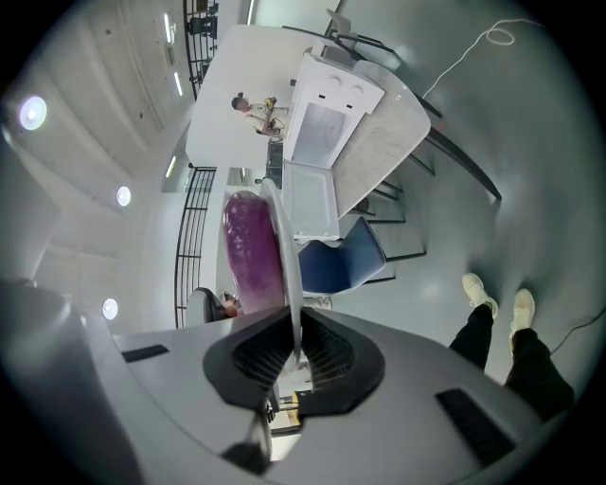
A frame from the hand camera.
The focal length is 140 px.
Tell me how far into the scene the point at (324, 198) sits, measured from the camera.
~24.2 inches
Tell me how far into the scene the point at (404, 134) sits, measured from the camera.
~10.7 inches
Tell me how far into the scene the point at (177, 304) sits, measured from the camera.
~124.8 inches
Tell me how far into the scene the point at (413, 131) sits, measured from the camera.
~9.7 inches
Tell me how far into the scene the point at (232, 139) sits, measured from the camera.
~116.5 inches
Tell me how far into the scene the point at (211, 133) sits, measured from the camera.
~104.9 inches
